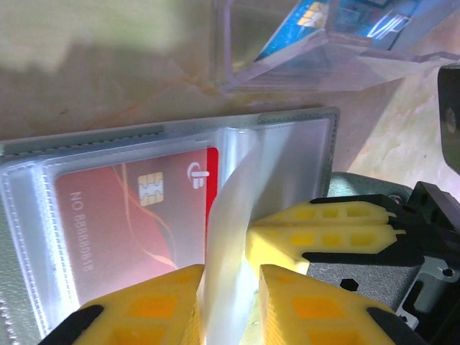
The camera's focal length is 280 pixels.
1. If a cursor that belongs on the translucent sleeve leaf seen at (x=233, y=208) sat on the red credit card seen at (x=129, y=208) instead, which way would it be off, left or right?
left
2. If tape were laid horizontally from the left edge of the picture, which would it reach only using more tape, the translucent sleeve leaf seen at (x=233, y=208) or the red credit card seen at (x=129, y=208)?
the translucent sleeve leaf
